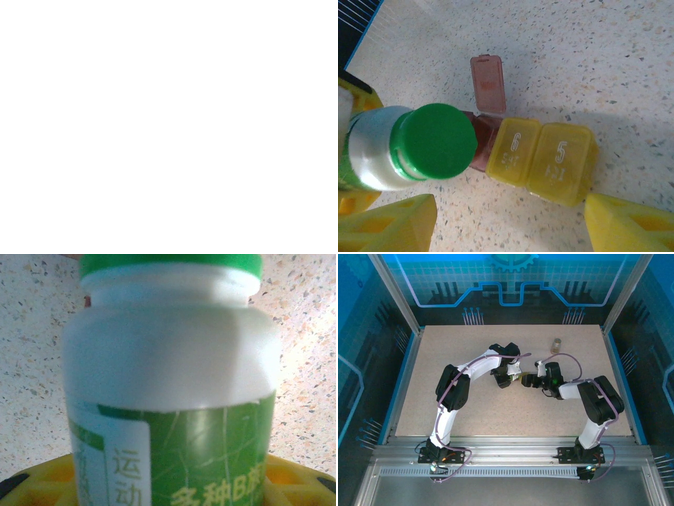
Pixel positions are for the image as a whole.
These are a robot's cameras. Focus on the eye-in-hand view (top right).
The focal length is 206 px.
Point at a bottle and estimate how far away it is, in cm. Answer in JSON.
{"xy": [375, 152], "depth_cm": 10.0}
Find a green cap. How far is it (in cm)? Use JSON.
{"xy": [433, 141], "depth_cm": 9.9}
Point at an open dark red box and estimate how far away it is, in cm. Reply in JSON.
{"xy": [481, 142], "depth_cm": 13.7}
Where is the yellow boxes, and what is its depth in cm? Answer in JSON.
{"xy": [545, 157], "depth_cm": 11.0}
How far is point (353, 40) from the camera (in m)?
0.583
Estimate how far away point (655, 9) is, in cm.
12.9
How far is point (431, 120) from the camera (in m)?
0.100
